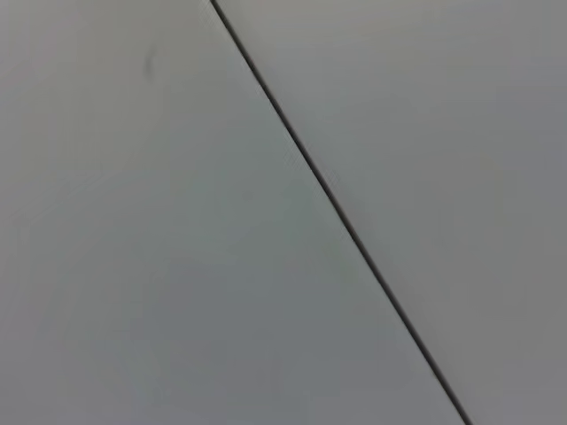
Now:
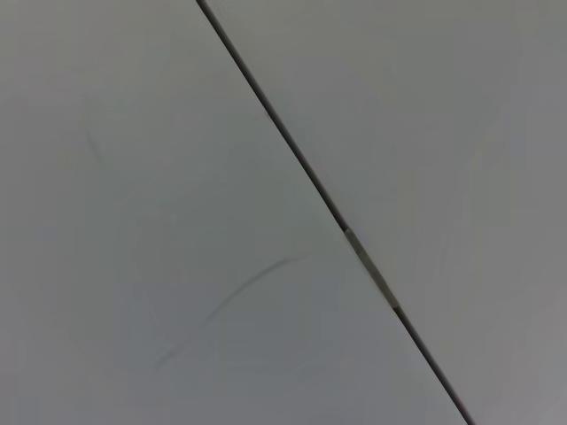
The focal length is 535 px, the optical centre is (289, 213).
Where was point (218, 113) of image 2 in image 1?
[385, 366]
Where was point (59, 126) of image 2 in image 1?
[247, 371]
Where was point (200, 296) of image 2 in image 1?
out of view
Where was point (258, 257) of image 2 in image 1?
out of view
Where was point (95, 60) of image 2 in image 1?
[281, 314]
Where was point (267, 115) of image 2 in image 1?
[432, 370]
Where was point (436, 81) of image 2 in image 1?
out of view
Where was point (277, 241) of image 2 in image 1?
out of view
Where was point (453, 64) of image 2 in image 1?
out of view
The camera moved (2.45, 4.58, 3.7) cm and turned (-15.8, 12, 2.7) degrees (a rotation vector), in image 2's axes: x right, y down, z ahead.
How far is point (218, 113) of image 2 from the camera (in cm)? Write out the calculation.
In image 1: (385, 366)
Lens distortion: small
Without the rotation = (385, 366) rotated by (15.8, -12, -2.7) degrees = (273, 211)
Shift in y = 211 - 113 = 98 px
Pixels from centre = 211 - 213 = -2 px
Depth = (focal length * move down - pixels from centre * move ahead) / shift = (535 * 4.58 - (-2) * 3.7) / 98 = (2450.3 - (-7.4)) / 98 = 2457.7 / 98 = 25.1 cm
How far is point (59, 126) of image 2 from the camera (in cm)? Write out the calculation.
In image 1: (247, 371)
Lens distortion: small
Without the rotation = (247, 371) rotated by (15.8, -12, -2.7) degrees = (138, 226)
Shift in y = 226 - 126 = 100 px
Pixels from centre = 226 - 213 = 13 px
Depth = (focal length * move down - pixels from centre * move ahead) / shift = (535 * 4.58 - 13 * 3.7) / 100 = (2450.3 - 48.1) / 100 = 2402.2 / 100 = 24.0 cm
